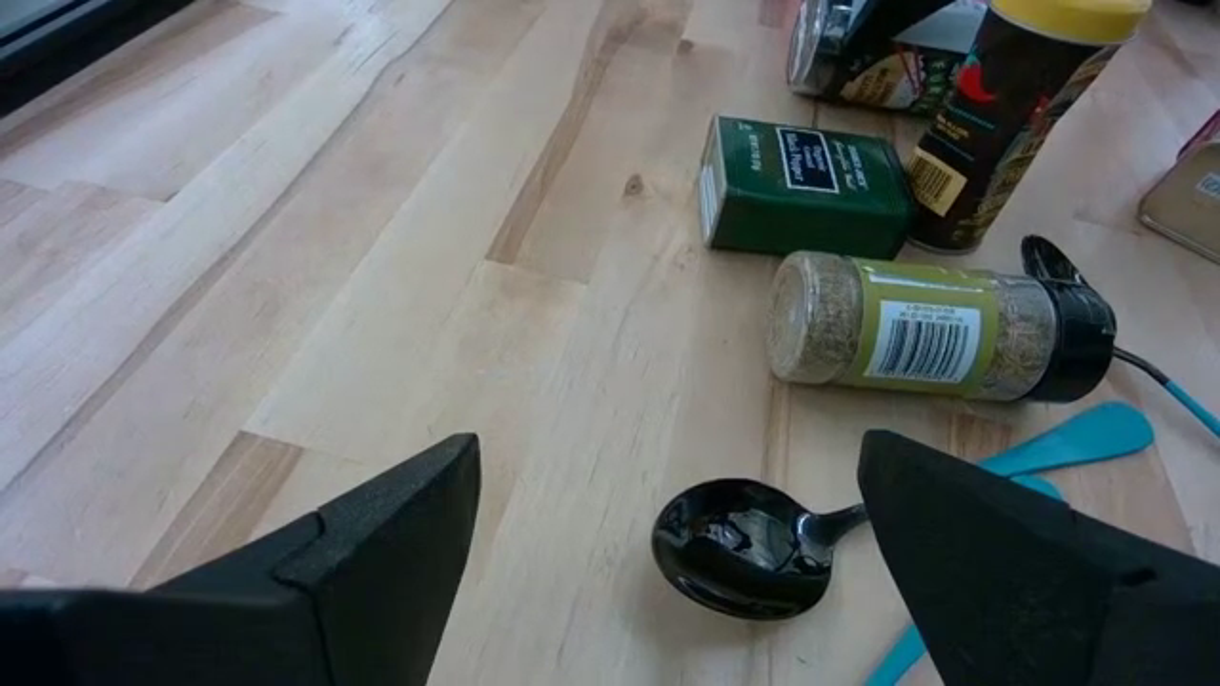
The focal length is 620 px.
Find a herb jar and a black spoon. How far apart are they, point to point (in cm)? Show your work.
Herb jar: at (935, 330), depth ≈ 19.4 cm
Black spoon: at (744, 545), depth ≈ 16.0 cm
Offset in the image plane ≈ 8.8 cm
Depth offset = 19.4 - 16.0 = 3.4 cm
Distance = √(offset in the image plane² + depth offset²) = √(8.8² + 3.4²) = 9.4 cm
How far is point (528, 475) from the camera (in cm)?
19.2
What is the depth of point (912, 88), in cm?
30.7
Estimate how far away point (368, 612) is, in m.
0.069
